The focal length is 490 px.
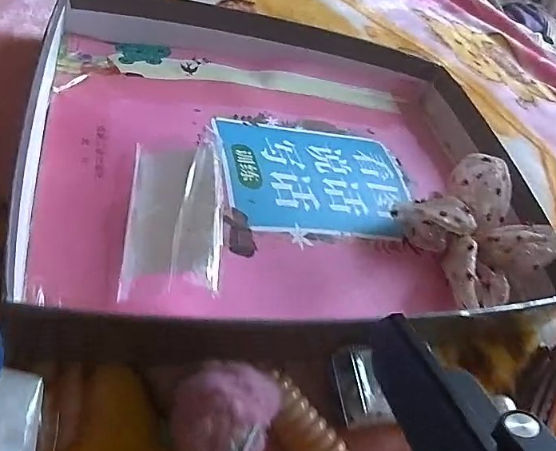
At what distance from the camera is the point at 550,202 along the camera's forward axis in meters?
0.388

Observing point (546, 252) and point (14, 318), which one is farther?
point (546, 252)

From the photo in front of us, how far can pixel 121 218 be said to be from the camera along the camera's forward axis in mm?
213

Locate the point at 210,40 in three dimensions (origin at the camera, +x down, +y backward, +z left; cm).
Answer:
(-12.7, -32.1, 4.4)

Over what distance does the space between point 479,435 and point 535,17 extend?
5.493 ft

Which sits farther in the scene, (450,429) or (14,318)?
(14,318)

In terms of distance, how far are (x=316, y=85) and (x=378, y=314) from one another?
18.5 centimetres

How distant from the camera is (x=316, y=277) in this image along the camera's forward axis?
9.26 inches

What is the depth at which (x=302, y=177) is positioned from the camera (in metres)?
0.273

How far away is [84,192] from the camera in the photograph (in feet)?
0.700

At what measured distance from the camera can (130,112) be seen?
25.8cm

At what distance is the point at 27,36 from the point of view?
271 mm

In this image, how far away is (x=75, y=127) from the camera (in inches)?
9.27

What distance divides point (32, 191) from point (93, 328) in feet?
0.270

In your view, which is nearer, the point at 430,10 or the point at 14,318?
the point at 14,318

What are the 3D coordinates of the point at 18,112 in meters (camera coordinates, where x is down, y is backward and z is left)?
(-0.059, -0.228, 0.134)

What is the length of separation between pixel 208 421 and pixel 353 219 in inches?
5.97

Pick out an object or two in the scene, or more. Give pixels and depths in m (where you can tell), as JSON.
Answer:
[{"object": "shallow grey box", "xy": [33, 131]}, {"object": "clear plastic bag", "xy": [177, 215]}, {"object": "orange spiral hair tie", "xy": [317, 450]}, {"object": "floral fabric bow", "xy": [477, 231], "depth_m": 0.279}, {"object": "blue booklet", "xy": [305, 179], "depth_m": 0.273}, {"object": "pink pompom", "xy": [225, 406], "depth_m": 0.149}]
